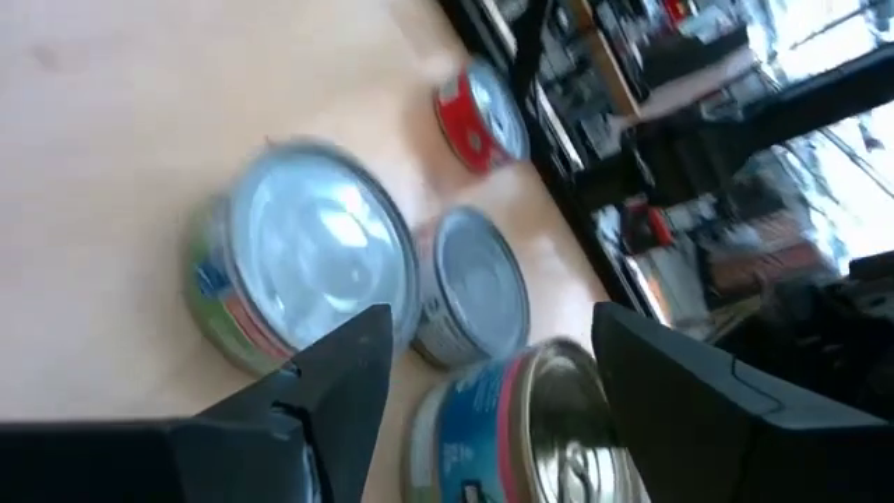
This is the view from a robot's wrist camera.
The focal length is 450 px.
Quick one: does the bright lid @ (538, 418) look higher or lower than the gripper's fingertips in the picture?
Lower
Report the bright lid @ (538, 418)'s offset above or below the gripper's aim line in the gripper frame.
Down 5.0 centimetres
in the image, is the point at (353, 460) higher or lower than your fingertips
Lower
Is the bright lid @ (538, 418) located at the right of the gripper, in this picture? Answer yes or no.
Yes
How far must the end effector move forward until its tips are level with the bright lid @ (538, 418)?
2.6 centimetres
